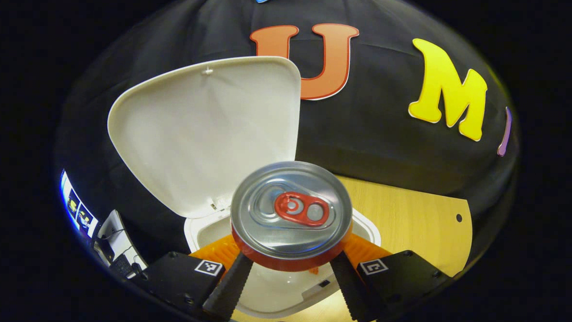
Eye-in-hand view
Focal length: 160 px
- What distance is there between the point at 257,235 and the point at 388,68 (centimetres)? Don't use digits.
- Forty-five centimetres
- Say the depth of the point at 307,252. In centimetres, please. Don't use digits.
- Seven centimetres
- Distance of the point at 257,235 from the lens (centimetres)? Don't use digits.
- Eight centimetres
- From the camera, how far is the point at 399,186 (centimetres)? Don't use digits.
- Forty-six centimetres
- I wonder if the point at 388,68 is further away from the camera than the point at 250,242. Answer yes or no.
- Yes
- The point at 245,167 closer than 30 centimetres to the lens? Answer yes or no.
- Yes
